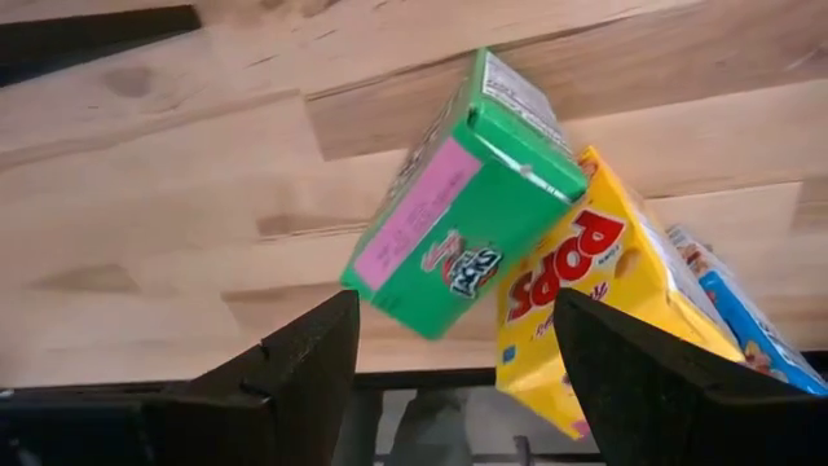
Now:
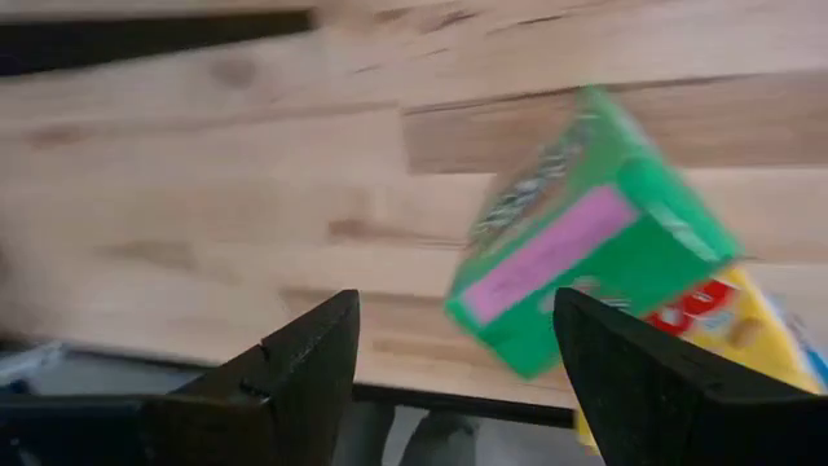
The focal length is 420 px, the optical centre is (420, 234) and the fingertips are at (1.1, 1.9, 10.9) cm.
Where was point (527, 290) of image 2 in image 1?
[405, 252]
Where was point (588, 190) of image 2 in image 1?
[439, 148]
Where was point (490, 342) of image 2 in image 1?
[387, 308]
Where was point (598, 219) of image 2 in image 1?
[451, 174]
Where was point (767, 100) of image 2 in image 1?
[642, 41]
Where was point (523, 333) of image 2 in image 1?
[412, 293]
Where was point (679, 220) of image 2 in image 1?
[517, 163]
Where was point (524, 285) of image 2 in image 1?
[402, 248]
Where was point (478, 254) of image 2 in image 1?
[370, 228]
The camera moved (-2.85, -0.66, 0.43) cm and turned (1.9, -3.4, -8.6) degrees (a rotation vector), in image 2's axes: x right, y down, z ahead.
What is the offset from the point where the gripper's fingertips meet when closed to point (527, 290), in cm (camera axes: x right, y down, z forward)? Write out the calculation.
In image 1: (405, 252)
Lens distortion: small
Without the rotation = (405, 252) rotated by (-1.9, 3.4, 8.6) degrees = (426, 265)
Parallax in x = 426 - 527 = -101 px
Pixels from centre = 426 - 420 = 6 px
Depth = (focal length * move right - pixels from centre * move ahead) / parallax = (420 * (-2.85) - 6 * 0.43) / (-101) = (-1197 - 2.58) / (-101) = -1199.58 / (-101) = 11.9 cm
Right of the camera = (x - centre x) * depth / focal length = (527 - 420) * 11.9 / 420 = 3.0 cm
Down from the camera = (y - centre y) * depth / focal length = (290 - 234) * 11.9 / 420 = 1.6 cm
From the fingertips = (right, down, depth) - fingertips = (3.0, 1.6, 11.9) - (1.1, 1.9, 10.9) = (1.9, -0.3, 1.0) cm
If I closed now, would that point be between the fingertips? maybe
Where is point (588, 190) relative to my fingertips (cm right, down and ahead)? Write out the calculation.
In image 1: (439, 148)
Lens distortion: small
Without the rotation = (439, 148) rotated by (-1.9, 3.4, 8.6) degrees = (475, 168)
Parallax in x = 475 - 588 = -113 px
Pixels from centre = 475 - 420 = 55 px
Depth = (focal length * move right - pixels from centre * move ahead) / parallax = (420 * (-2.85) - 55 * 0.43) / (-113) = (-1197 - 23.65) / (-113) = -1220.65 / (-113) = 10.8 cm
Right of the camera = (x - centre x) * depth / focal length = (588 - 420) * 10.8 / 420 = 4.3 cm
Down from the camera = (y - centre y) * depth / focal length = (190 - 234) * 10.8 / 420 = -1.1 cm
From the fingertips = (right, down, depth) - fingertips = (4.3, -1.1, 10.8) - (1.1, 1.9, 10.9) = (3.2, -3.0, -0.1) cm
If I closed now, would that point be between the fingertips? no
